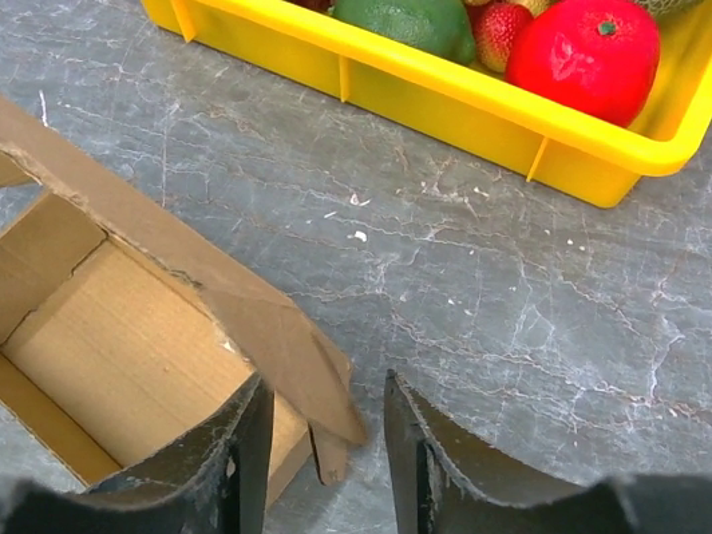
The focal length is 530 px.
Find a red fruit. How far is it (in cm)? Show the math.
Pixel: (588, 54)
Edge pixels: (527, 25), (655, 74)
Span in pixels = sqrt((655 - 527)^2 + (74 - 25)^2) = 137 px
Physical span ≈ 6.9 cm
Distance = focal length * physical span / span in pixels = 530 * 6.9 / 137 = 26.7 cm
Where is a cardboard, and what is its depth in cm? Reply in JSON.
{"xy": [101, 317], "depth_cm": 29.1}
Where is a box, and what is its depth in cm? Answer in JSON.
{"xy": [561, 147], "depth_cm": 26.5}
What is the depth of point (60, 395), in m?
0.275
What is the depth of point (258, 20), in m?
0.296
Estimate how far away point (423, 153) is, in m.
0.320
